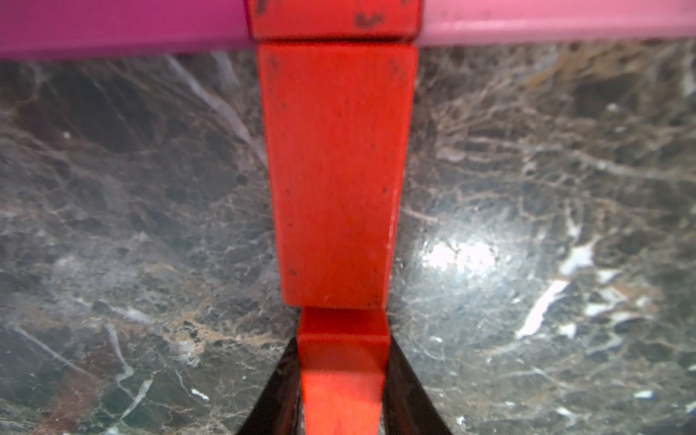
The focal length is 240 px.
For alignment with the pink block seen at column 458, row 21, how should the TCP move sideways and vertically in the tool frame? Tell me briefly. That's 2.0 centimeters right and 9.6 centimeters up.
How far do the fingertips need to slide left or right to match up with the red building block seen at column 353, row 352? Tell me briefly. It comes to 0.4 centimeters right.
